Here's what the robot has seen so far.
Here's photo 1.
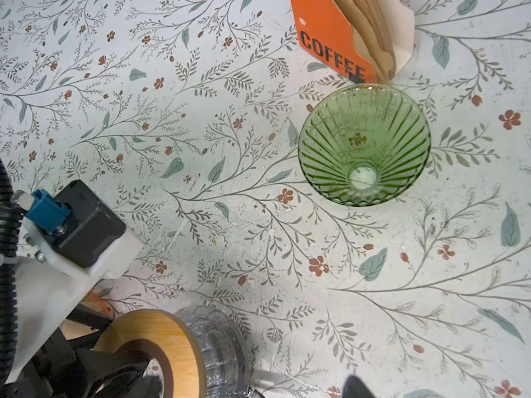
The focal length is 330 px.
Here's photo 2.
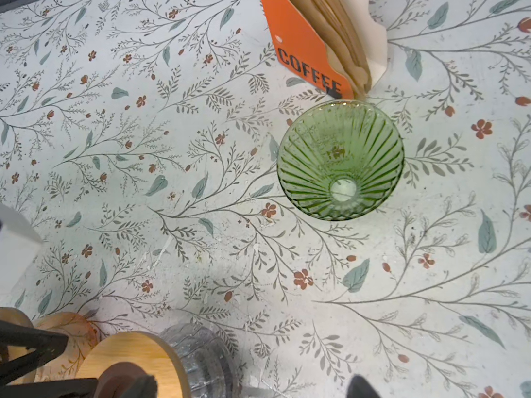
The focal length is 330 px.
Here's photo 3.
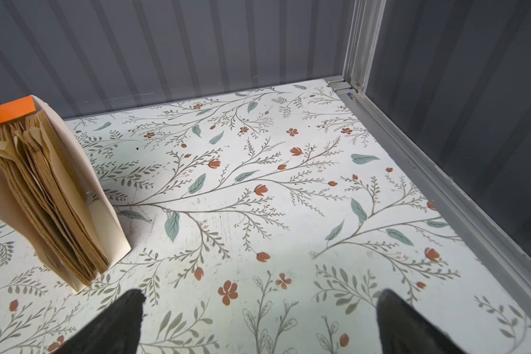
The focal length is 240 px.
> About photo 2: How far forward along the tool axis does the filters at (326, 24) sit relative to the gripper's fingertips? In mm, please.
260 millimetres
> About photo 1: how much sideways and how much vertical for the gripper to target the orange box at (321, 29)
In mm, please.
right by 73 millimetres and up by 89 millimetres
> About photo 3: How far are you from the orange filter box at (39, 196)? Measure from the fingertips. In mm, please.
192 millimetres
